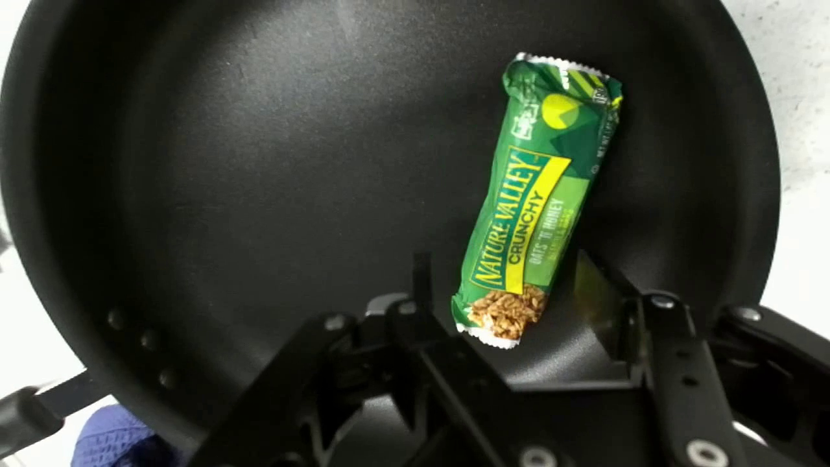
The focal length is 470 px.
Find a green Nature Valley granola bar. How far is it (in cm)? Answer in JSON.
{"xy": [566, 98], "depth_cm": 17.9}
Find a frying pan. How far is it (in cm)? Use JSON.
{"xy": [249, 138], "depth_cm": 21.3}
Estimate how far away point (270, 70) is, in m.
0.200
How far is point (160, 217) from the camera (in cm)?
22.5
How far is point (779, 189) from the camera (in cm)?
15.0
